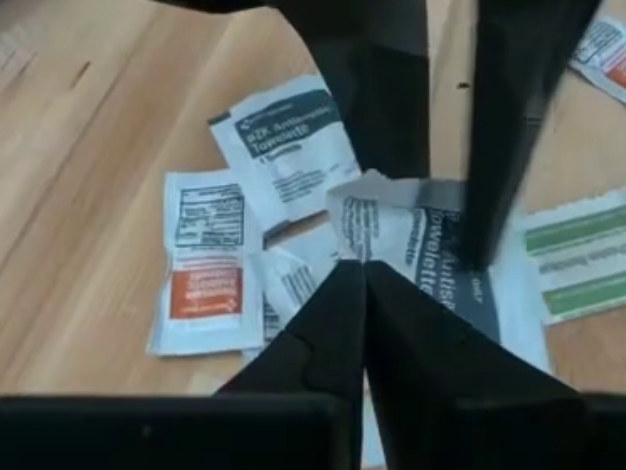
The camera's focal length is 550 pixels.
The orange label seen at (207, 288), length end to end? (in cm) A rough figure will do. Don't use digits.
two centimetres
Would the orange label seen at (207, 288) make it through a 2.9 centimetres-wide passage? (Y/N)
Y
